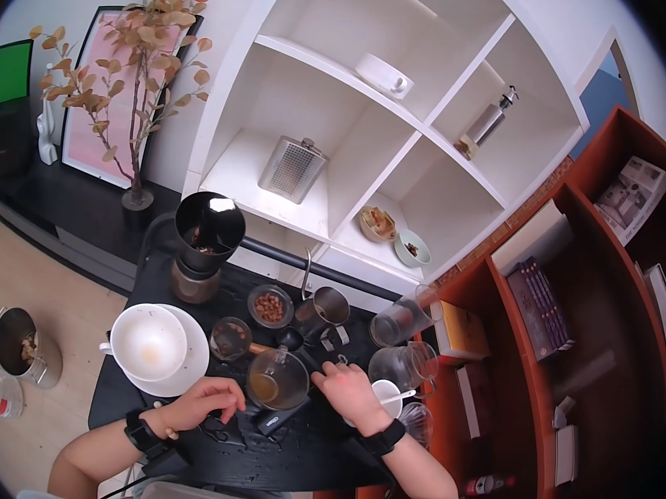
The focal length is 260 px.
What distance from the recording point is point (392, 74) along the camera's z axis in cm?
37.0

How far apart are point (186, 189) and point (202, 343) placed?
359mm

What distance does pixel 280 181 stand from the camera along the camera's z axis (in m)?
0.619

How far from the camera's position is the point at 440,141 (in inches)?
18.18

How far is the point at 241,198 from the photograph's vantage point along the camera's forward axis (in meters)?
0.578

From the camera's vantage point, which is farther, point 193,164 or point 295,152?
point 295,152

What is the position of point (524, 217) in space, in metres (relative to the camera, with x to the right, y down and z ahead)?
(0.540, -0.088, 0.570)

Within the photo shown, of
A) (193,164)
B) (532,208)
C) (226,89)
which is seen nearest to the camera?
(226,89)

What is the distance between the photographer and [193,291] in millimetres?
359

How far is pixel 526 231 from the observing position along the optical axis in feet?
1.791

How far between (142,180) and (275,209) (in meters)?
0.729

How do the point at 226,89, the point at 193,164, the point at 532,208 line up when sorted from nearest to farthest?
the point at 226,89 → the point at 193,164 → the point at 532,208

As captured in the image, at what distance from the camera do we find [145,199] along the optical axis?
0.679m

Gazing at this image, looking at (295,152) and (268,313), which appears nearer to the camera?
(268,313)

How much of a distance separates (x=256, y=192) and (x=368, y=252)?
340mm

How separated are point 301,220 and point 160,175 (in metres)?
0.720

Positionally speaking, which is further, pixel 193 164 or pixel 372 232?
pixel 372 232

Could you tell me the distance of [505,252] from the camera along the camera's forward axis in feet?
1.922

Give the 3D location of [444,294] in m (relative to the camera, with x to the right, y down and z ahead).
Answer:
(0.365, 0.145, 0.774)

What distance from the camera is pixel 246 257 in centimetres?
95.2

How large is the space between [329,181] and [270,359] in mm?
643

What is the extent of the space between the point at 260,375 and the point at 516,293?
2.112 feet

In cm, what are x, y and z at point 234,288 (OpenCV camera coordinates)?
(-18.5, 7.3, 45.5)
